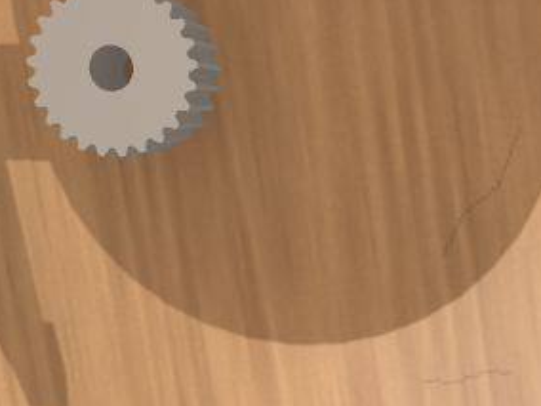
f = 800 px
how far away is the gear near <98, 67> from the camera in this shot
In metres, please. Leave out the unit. 0.126
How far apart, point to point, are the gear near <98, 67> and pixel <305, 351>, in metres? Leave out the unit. 0.058
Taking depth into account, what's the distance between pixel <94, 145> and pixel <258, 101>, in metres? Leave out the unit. 0.027
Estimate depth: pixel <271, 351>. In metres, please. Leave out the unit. 0.139
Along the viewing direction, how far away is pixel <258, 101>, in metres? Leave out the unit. 0.134
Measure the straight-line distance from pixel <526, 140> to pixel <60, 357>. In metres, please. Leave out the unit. 0.089
